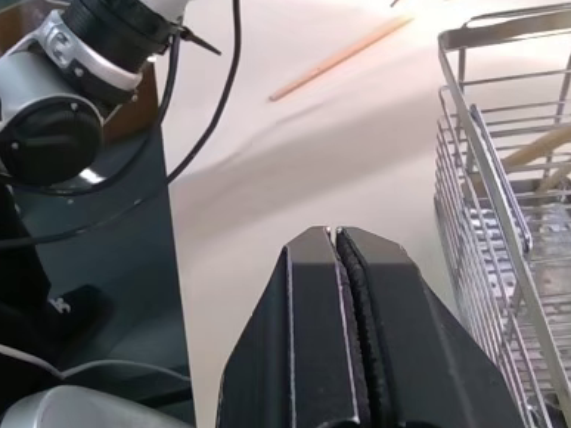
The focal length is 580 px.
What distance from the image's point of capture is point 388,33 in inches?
21.53

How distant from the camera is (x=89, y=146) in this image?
351 millimetres

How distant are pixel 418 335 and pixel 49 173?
0.323 m

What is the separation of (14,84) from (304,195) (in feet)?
0.682

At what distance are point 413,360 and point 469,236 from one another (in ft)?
0.870

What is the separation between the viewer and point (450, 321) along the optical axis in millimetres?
72

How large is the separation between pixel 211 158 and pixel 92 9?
0.170 m

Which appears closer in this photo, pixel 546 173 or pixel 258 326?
pixel 258 326

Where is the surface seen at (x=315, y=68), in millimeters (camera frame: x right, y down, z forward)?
(27, -132, 526)

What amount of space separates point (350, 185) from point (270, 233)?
6.9 cm

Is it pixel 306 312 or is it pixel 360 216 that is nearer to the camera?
pixel 306 312

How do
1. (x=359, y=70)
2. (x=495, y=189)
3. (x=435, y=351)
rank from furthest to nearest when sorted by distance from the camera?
(x=359, y=70) → (x=495, y=189) → (x=435, y=351)

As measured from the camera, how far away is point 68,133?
1.104ft

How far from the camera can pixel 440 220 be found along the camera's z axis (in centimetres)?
38.1

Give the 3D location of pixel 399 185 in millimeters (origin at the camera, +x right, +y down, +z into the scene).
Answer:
(80, -21, 418)

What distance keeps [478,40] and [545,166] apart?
3.03 inches

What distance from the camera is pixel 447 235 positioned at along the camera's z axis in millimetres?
360

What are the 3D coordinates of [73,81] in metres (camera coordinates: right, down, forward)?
(-0.126, -0.079, 0.337)

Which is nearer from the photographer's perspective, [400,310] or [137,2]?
[400,310]

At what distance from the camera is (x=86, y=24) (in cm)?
32.8

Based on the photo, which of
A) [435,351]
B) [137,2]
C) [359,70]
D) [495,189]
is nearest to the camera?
[435,351]

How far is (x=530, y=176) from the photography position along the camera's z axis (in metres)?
0.365

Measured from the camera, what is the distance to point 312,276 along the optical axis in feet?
0.253
